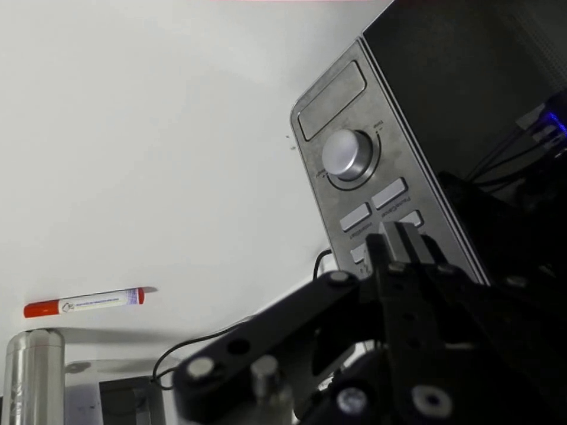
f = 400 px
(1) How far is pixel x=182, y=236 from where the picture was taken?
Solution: I'd say 46.9 cm.
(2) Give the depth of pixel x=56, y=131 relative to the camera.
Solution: Estimated at 29.9 cm.
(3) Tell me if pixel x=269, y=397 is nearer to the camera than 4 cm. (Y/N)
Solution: N.
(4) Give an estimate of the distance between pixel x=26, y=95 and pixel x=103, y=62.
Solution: Best guess: 5.5 cm.
